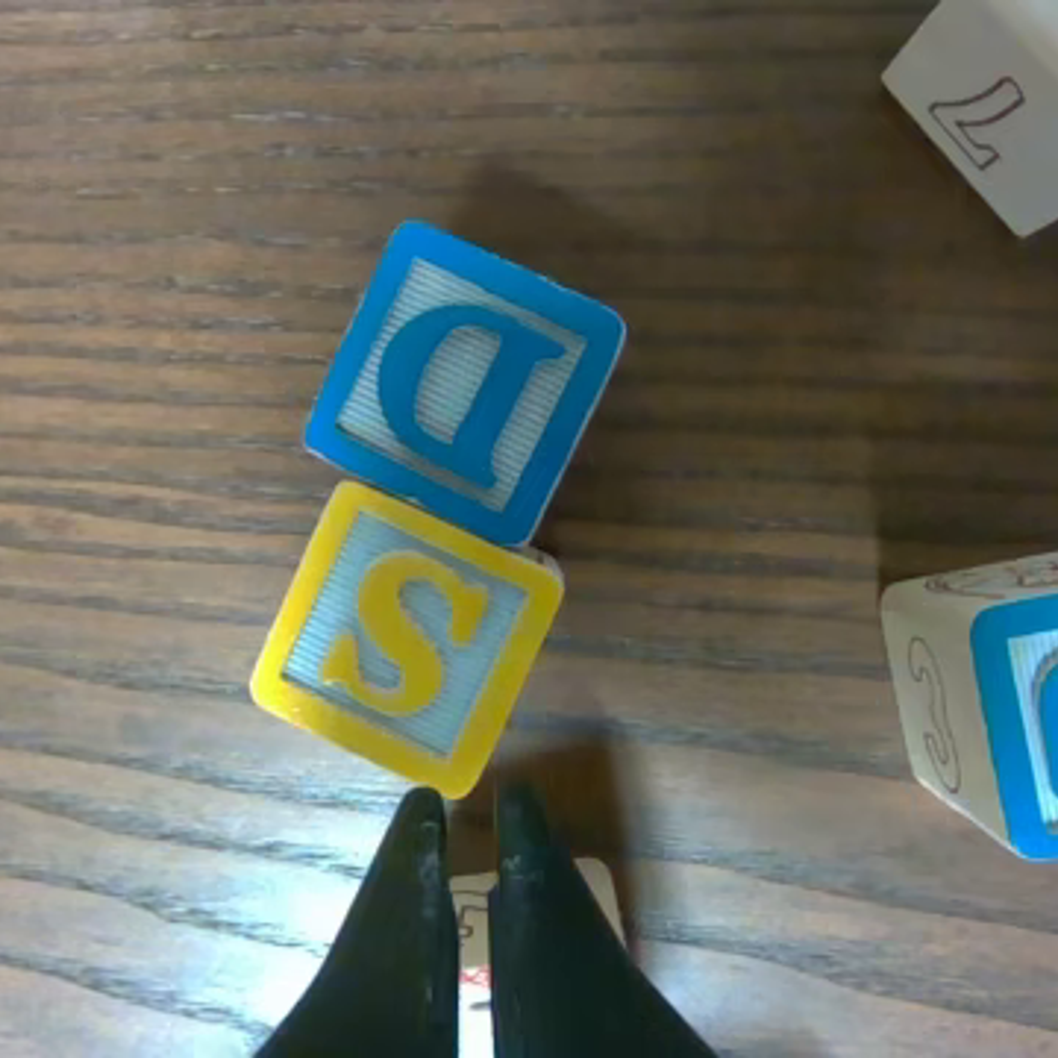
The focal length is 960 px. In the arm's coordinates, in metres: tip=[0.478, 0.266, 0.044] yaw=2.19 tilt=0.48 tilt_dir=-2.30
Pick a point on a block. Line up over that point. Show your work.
Block: pixel (474, 357)
Where the gripper would land: (479, 771)
Offset right in the picture ~ 0.002 m
Offset up in the picture ~ 0.055 m
Picture right, in the arm's axes = (cos(yaw), sin(yaw)) = (cos(2.19), sin(2.19)) = (-0.580, 0.814)
Picture up, in the arm's axes = (-sin(yaw), cos(yaw)) = (-0.814, -0.580)
Move = offset right * picture right + offset up * picture up = 0.002 * (-0.580, 0.814) + 0.055 * (-0.814, -0.580) = (-0.046, -0.030) m
New position = tip + move = (0.478, 0.266) + (-0.046, -0.030) = (0.432, 0.236) m
Length of the move = sqrt((-0.046)**2 + (-0.030)**2) = 0.055 m
Already lined up (within 0.02 m)? 0.055 >= 0.02, so no
